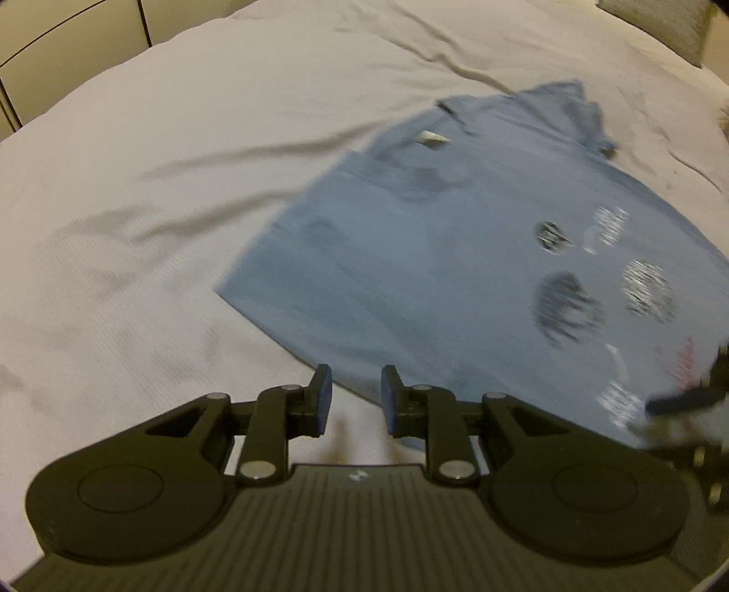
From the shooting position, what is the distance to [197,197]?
26.8 cm

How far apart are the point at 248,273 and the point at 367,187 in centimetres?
12.7

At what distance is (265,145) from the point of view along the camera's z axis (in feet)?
1.00

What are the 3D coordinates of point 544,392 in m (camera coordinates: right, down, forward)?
(0.121, 0.065, 0.201)

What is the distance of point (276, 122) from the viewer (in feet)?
1.07

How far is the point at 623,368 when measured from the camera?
20.6 centimetres

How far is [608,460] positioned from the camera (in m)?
0.05

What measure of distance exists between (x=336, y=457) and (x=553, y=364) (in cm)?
16.1

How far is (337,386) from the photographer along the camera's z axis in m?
0.20

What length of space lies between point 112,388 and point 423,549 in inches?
9.55

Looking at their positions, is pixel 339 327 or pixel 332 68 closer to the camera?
pixel 339 327

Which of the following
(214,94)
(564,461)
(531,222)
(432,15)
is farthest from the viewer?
(432,15)

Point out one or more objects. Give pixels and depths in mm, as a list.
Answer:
- blue T-shirt (455, 273): 247 mm
- pale bedsheet (159, 205): 263 mm

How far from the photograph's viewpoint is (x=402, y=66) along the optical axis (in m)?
0.42

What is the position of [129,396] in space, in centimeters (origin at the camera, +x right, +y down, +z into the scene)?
(-16.6, 7.0, 18.6)

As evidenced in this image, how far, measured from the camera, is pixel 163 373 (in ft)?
0.65

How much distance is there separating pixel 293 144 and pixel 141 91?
36.8 centimetres

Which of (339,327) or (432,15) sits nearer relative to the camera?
(339,327)
